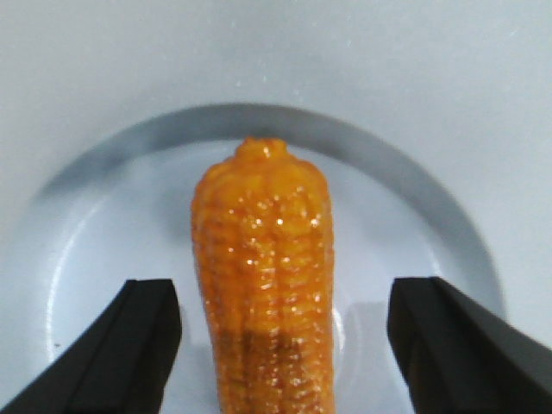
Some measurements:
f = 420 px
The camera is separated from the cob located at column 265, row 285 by 114 mm.
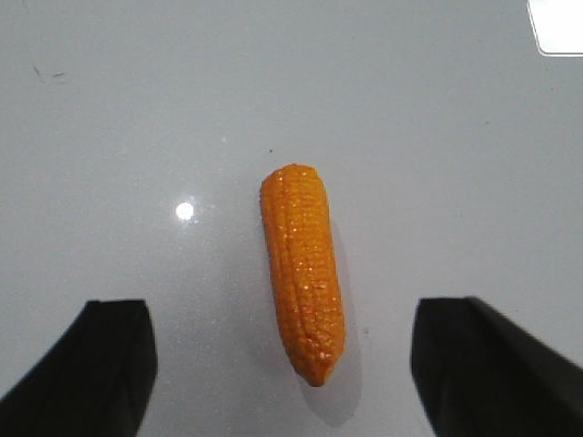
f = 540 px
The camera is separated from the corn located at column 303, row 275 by 303 mm.
